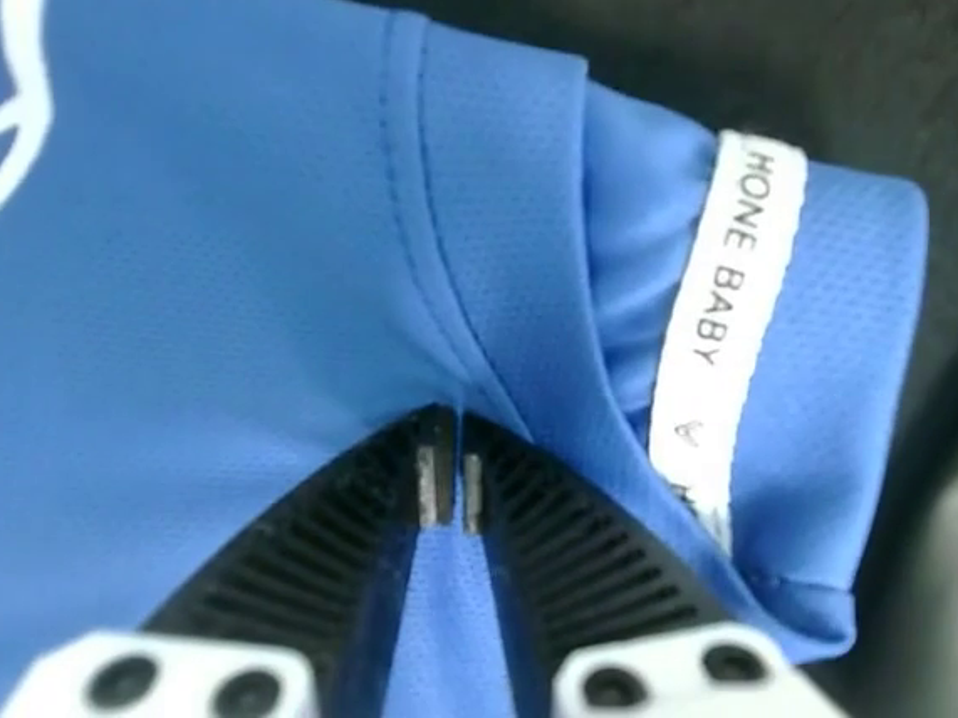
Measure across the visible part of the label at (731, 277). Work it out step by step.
True size ≈ 5.6 cm
Endpoints: (687, 499), (760, 138)
Size in pixels = √((760 − 687)² + (499 − 138)²) = 368 px
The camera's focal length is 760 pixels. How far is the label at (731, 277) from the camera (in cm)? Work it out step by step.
Depth = focal length × true size ÷ size in pixels = 760 × 5.6 ÷ 368 = 11.6 cm
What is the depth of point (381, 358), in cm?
12.4
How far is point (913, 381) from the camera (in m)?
0.125
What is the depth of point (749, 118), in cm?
11.7
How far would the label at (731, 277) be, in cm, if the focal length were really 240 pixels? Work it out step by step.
Depth = focal length × true size ÷ size in pixels = 240 × 5.6 ÷ 368 = 3.7 cm
